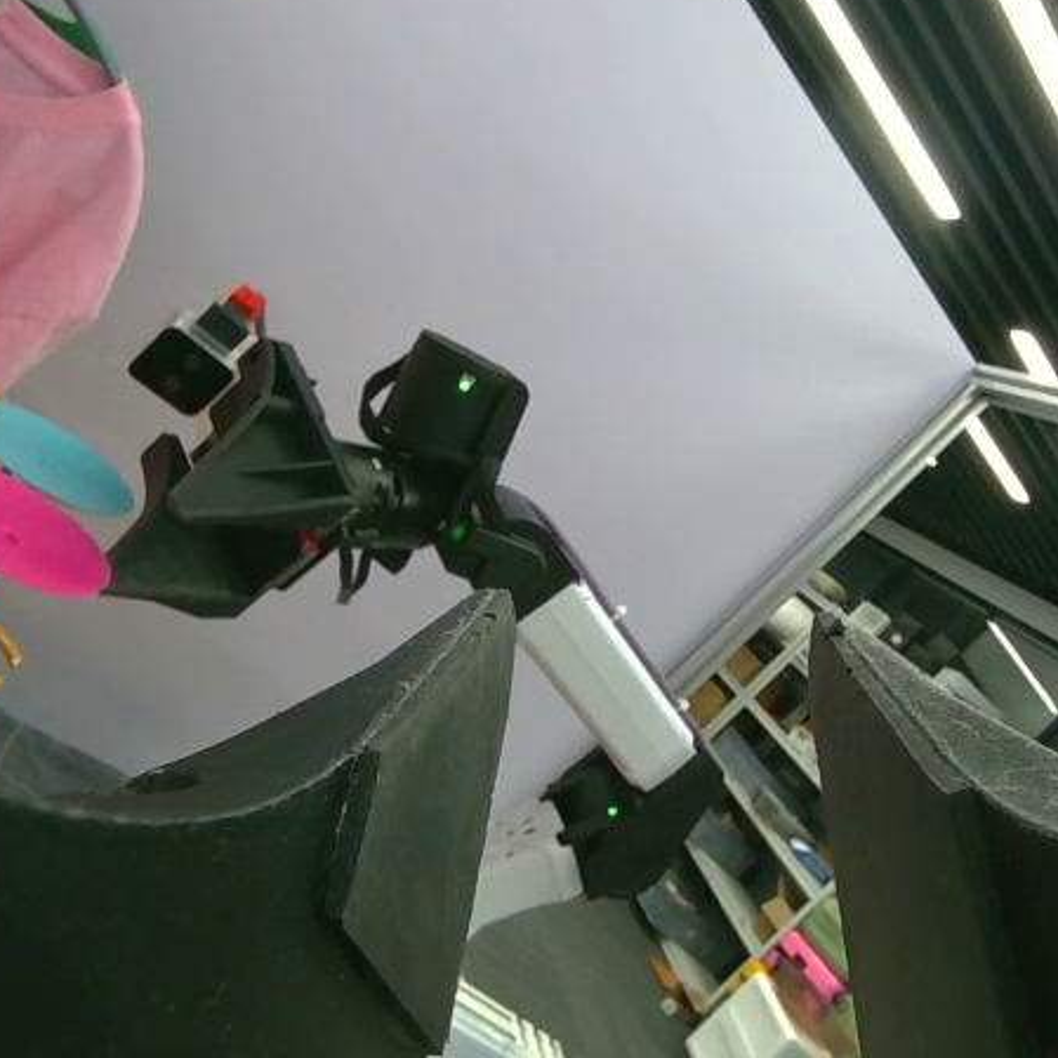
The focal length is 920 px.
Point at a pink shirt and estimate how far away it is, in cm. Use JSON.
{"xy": [15, 137], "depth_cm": 54.1}
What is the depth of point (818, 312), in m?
0.958
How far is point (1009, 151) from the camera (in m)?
2.634
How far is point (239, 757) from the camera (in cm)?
7.9
